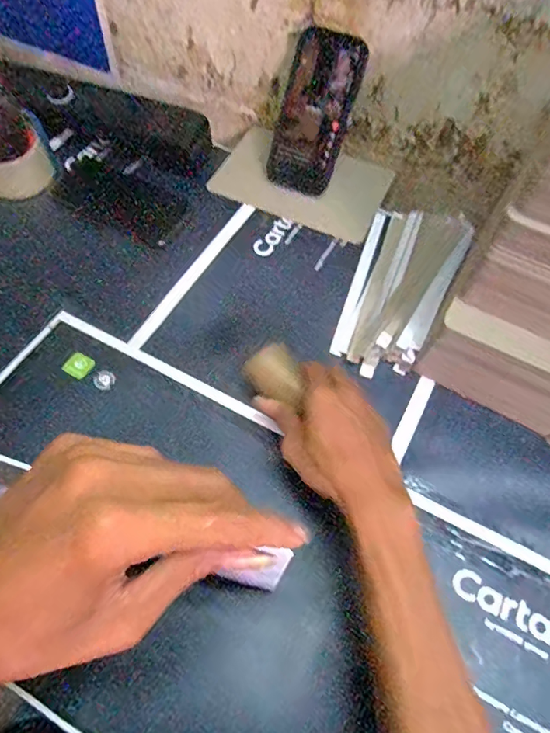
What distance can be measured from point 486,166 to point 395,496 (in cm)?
44.2

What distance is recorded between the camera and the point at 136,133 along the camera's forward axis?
24.15 inches

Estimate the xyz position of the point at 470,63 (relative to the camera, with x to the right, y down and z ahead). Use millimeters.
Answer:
(209, -325, 515)

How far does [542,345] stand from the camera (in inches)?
16.09

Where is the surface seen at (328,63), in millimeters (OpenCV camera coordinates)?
(61, -342, 543)

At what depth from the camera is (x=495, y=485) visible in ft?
1.455

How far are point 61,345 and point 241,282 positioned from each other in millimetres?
202

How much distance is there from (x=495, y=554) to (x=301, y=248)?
0.378 m

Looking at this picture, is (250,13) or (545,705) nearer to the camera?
(545,705)

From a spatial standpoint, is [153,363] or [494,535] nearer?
[494,535]

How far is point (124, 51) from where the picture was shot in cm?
66.4

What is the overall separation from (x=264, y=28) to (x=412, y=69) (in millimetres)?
183

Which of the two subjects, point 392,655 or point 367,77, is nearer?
point 392,655

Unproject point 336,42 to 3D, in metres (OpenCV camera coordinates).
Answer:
(0.068, -0.357, 0.530)

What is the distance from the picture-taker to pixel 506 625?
0.386 meters

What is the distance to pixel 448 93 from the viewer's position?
548 mm

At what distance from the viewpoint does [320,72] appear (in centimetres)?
55.1

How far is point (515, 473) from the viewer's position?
1.475ft

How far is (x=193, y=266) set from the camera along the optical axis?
0.556 m

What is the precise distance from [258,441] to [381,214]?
337 millimetres

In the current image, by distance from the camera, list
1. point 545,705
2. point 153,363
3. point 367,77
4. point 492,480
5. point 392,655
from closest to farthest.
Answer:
point 392,655, point 545,705, point 492,480, point 153,363, point 367,77

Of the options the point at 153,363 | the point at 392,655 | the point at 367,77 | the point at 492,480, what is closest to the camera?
the point at 392,655

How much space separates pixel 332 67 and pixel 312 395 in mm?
393
